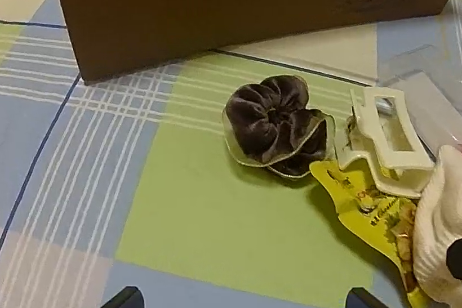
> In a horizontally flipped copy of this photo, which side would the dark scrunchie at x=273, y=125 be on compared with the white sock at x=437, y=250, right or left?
Right
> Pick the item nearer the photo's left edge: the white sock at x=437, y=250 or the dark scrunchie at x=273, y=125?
The dark scrunchie
